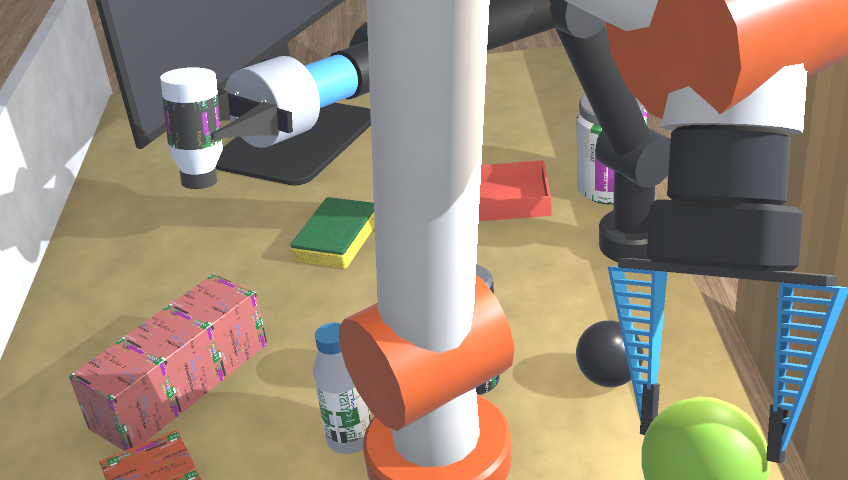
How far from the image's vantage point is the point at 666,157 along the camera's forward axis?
1179mm

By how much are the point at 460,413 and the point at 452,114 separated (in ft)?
1.049

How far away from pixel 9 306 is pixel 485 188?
0.604m

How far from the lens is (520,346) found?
114.1 cm

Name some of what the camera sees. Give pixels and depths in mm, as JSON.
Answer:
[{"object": "bottle", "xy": [192, 124], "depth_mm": 848}, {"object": "sponge", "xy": [334, 233], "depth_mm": 1303}]

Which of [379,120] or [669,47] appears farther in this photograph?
[379,120]

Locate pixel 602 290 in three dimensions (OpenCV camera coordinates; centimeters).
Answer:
(20.2, 5.7, 120.7)

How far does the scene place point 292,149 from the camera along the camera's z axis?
59.98 inches

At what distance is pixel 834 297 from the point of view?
0.581 metres

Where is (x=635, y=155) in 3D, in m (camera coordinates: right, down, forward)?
(0.230, -0.092, 1.158)

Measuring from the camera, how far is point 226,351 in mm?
1130

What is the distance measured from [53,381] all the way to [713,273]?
79.6cm

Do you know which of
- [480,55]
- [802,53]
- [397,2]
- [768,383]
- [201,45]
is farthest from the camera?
[768,383]

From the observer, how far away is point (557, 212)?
1.347 meters

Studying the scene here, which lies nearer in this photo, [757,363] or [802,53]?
[802,53]

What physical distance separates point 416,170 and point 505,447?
0.337 meters

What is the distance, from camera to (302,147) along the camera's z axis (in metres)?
1.526

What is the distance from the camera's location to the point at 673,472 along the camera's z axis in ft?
1.997
